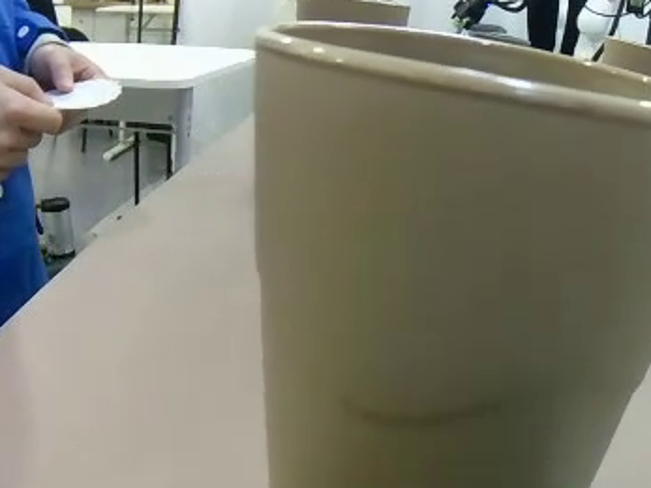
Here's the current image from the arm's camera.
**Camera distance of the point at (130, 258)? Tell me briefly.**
Looks like 0.41 m.

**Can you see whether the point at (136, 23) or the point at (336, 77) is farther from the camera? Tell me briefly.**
Looks like the point at (136, 23).

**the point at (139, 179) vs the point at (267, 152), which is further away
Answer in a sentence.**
The point at (139, 179) is farther.

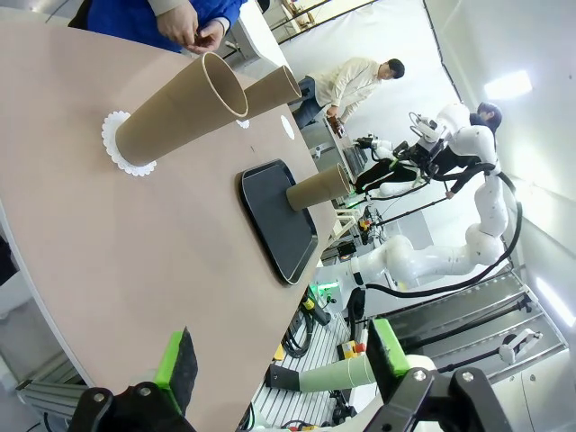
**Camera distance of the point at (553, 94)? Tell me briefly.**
Looks like 1.88 m.

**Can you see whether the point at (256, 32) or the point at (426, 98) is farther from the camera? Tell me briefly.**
Looks like the point at (426, 98).

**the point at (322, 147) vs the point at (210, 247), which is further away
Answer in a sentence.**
The point at (322, 147) is farther.

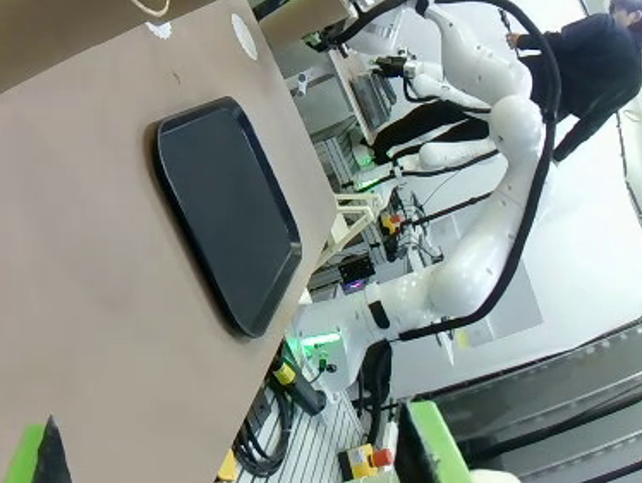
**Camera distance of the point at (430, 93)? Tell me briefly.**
Looks like 2.59 m.

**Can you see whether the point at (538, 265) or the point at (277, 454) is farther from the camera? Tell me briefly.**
Looks like the point at (538, 265).

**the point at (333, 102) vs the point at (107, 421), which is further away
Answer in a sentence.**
The point at (333, 102) is farther.

